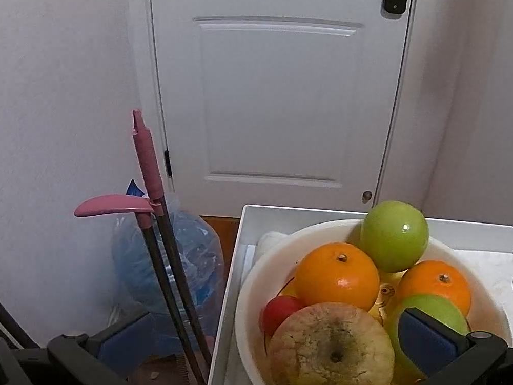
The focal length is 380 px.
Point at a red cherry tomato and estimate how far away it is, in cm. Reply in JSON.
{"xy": [277, 309], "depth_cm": 24.1}
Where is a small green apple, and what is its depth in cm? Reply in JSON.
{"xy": [394, 237], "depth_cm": 26.2}
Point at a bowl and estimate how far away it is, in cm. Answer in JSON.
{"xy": [274, 267], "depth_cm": 27.5}
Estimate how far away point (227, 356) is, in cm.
22.7
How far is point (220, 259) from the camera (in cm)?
88.7
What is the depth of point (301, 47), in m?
1.01
